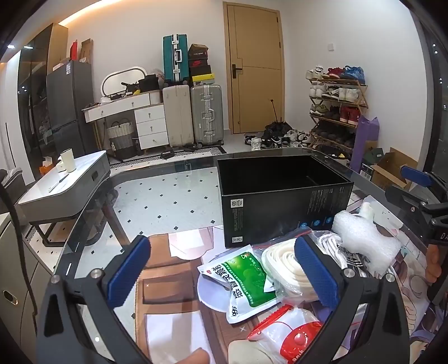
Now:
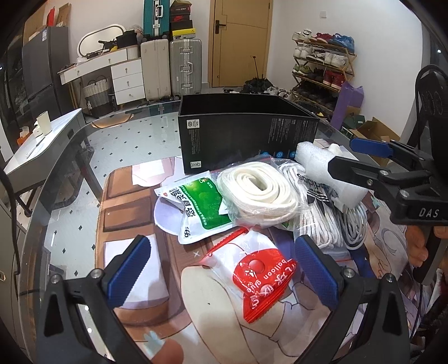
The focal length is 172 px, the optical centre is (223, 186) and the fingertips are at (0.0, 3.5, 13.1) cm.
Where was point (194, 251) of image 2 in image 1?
[240, 326]
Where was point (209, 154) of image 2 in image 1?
[250, 229]
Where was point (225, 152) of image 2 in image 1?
[266, 227]
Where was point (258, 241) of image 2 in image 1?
[303, 317]
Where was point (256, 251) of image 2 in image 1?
[300, 325]
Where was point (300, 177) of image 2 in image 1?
[339, 247]
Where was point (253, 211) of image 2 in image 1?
[300, 294]
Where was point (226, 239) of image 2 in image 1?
[272, 316]
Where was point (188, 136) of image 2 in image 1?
[231, 214]
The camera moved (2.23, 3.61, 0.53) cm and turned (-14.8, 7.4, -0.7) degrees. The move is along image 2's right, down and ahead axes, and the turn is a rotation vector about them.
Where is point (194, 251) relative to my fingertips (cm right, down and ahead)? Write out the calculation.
Match in image 1: (240, 326)
Lens distortion: too large to triangulate
Estimated depth ≈ 14.1 cm
Right of the camera ≈ -2.5 cm
Down from the camera ≈ 5.7 cm
From the fingertips = (right, down, depth) - fingertips = (-2.5, 5.7, 14.1) - (0.0, 3.5, 13.1) = (-2.5, 2.2, 1.0) cm
If I closed now, would that point be between the fingertips? no
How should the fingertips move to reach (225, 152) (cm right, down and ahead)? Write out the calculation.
Match in image 1: (266, 227)
Lens distortion: small
With the camera's turn undone = (266, 227) rotated by (14.8, -7.4, 0.7) degrees = (242, 182)
Shift in y = 182 - 152 = 30 px
Pixels from centre = 182 - 186 = -4 px
Depth = (focal length * move down - pixels from centre * move ahead) / shift = (172 * 3.61 - (-4) * 0.53) / 30 = (620.92 - (-2.12)) / 30 = 623.04 / 30 = 20.8 cm
Right of the camera = (x - centre x) * depth / focal length = (225 - 223) * 20.8 / 172 = 0.2 cm
Down from the camera = (y - centre y) * depth / focal length = (152 - 186) * 20.8 / 172 = -4.1 cm
From the fingertips = (right, down, depth) - fingertips = (0.2, -4.1, 20.8) - (0.0, 3.5, 13.1) = (0.2, -7.6, 7.7) cm
If I closed now, would that point be between the fingertips? no
